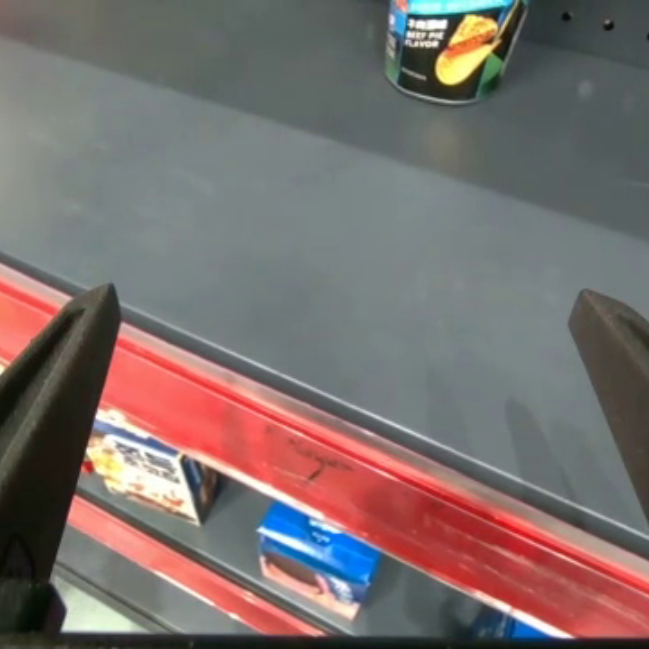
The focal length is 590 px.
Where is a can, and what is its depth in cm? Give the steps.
Position in the image: (451, 36)
Opposite edges: (386, 52), (511, 52)
Size in the image = 511 - 386 = 125 px
True size: about 7.2 cm
Distance = focal length * true size / size in the image = 590 * 7.2 / 125 = 34.0 cm
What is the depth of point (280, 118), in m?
0.341
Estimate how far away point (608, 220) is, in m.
0.293
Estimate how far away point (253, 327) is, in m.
0.250
